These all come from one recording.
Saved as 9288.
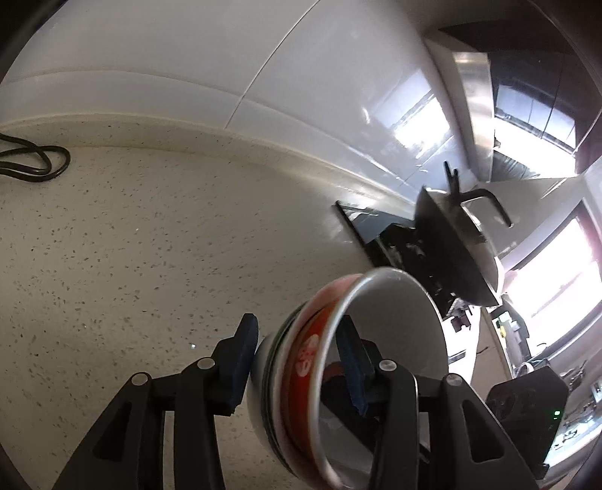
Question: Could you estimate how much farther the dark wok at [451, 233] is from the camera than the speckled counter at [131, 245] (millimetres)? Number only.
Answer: 134

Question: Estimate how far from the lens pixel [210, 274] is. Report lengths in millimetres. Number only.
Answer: 194

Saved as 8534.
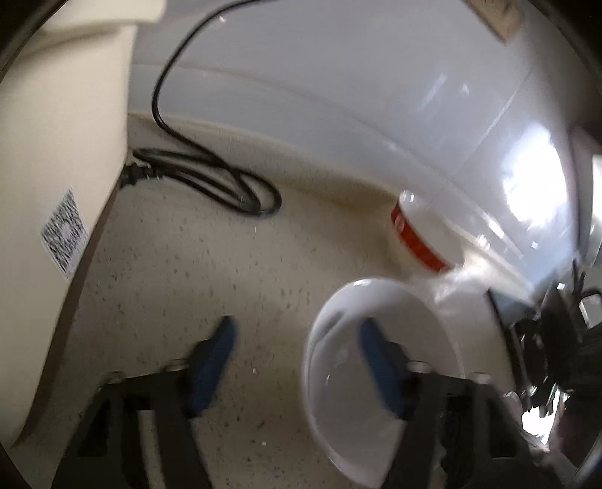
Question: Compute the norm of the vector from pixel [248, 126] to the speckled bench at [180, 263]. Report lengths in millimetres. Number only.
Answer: 149

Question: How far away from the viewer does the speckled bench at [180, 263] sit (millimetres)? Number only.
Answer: 142

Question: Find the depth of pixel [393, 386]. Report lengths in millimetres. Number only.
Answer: 71

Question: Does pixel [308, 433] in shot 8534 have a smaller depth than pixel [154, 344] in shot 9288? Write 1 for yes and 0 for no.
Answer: 1

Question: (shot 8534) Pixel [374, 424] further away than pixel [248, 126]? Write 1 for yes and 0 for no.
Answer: 0

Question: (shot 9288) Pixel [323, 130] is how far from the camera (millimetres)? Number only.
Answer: 362

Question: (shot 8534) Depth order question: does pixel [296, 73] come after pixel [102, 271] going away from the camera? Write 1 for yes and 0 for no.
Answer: 1

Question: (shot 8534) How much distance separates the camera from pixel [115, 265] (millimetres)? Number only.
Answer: 119

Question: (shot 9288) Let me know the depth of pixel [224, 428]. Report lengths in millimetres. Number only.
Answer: 124

